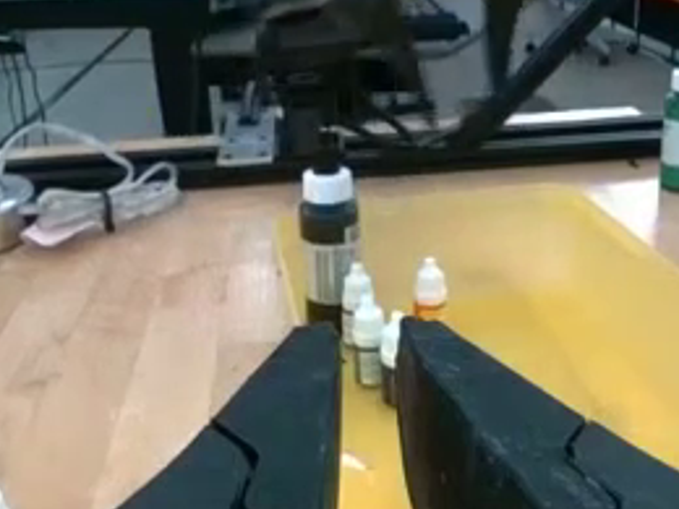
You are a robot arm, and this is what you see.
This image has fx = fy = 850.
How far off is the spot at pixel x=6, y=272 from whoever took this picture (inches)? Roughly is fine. Around 24 in.
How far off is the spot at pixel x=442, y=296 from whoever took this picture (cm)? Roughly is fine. Around 48 cm.
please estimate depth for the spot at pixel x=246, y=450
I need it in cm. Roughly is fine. Around 7 cm.
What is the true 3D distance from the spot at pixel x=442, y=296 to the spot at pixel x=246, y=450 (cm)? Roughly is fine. Around 41 cm.
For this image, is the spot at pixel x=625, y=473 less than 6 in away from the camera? Yes.
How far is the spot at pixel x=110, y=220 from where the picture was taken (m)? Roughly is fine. Around 0.67 m.
